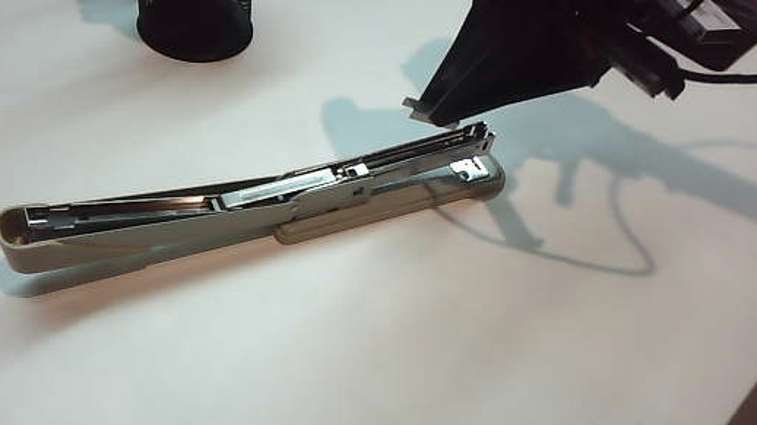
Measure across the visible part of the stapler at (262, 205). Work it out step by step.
Physical span ≈ 29.4 cm
Endpoints: (3, 253), (499, 163)
Span in pixels = √((499 − 3)² + (253 − 163)²) = 504 px
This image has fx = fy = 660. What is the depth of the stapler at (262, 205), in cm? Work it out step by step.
Depth = focal length × physical span / span in pixels = 660 × 29.4 / 504 = 38.5 cm
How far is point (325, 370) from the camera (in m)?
0.329
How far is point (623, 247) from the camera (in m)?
0.414
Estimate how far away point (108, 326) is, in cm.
32.8
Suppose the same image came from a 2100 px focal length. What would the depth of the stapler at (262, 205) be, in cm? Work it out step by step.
Depth = focal length × physical span / span in pixels = 2100 × 29.4 / 504 = 122.5 cm
